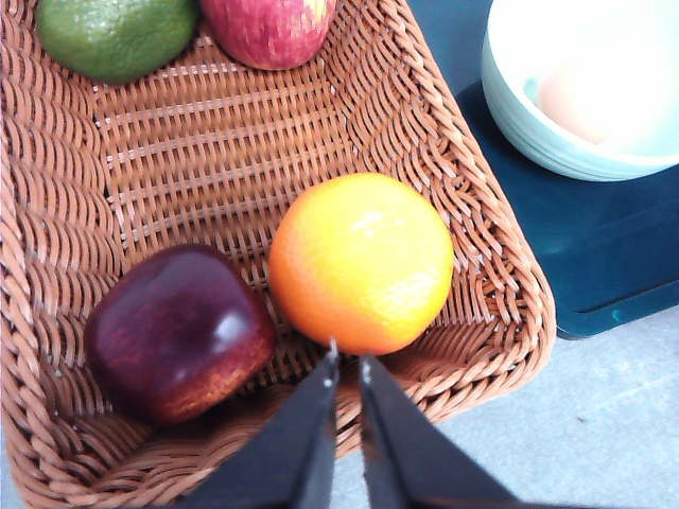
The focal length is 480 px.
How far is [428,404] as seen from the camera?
0.570 feet

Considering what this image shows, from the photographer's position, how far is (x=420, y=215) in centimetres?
18.8

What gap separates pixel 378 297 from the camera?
177 mm

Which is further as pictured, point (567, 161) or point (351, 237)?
point (567, 161)

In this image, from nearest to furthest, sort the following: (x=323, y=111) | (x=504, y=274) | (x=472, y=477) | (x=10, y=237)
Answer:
(x=472, y=477) < (x=10, y=237) < (x=504, y=274) < (x=323, y=111)

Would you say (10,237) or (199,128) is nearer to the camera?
(10,237)

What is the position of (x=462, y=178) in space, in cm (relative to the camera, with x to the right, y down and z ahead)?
(4.9, -3.4, 21.6)

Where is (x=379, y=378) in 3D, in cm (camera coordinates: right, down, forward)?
(0.6, 2.8, 11.0)

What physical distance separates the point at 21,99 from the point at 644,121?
13.00 inches

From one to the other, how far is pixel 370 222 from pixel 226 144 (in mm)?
115

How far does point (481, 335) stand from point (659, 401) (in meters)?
0.124

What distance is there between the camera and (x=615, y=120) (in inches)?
11.81

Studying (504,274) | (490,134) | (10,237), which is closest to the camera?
(10,237)

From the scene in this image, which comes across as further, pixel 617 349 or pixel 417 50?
pixel 617 349

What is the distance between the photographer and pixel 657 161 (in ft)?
0.759

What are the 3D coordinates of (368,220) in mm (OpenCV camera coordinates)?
(6, -13, 184)

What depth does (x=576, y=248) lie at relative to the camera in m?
0.275

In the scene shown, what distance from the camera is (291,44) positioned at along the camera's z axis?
0.243 metres

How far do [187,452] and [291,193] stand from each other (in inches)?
5.29

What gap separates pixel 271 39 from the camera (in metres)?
0.239

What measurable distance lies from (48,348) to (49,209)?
0.201ft

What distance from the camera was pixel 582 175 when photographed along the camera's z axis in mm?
264

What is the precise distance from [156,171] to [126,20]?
0.069m
